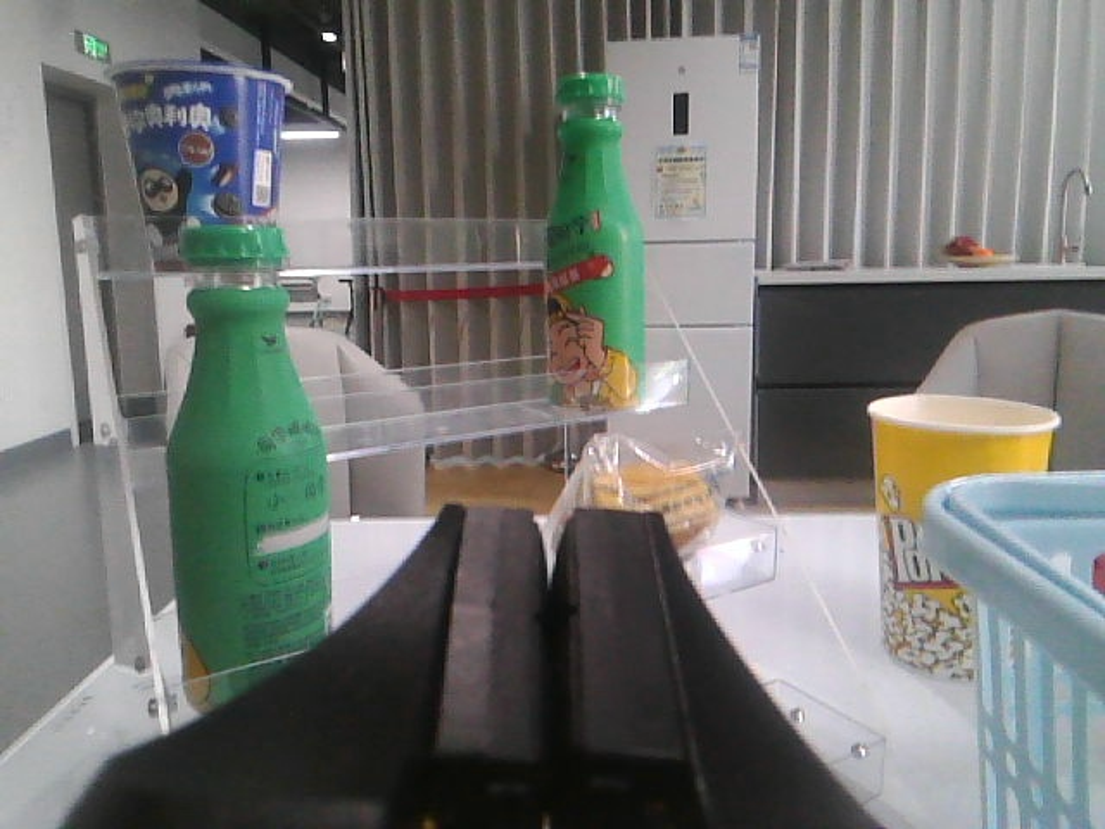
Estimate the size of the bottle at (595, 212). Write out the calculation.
True size ≈ 20.2 cm
Edges: (595, 75), (595, 405)
Size in the image = 405 - 75 = 330 px
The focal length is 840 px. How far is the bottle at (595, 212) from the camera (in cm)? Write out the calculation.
Depth = focal length · true size / size in the image = 840 · 20.2 / 330 = 51.4 cm
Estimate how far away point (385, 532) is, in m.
0.916
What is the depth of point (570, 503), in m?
0.466
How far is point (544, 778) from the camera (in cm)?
7.1
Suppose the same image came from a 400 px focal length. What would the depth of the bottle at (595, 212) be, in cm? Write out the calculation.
Depth = focal length · true size / size in the image = 400 · 20.2 / 330 = 24.5 cm
